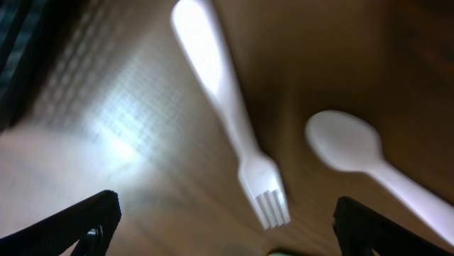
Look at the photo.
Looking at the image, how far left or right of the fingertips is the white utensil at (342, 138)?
right by 77 millimeters
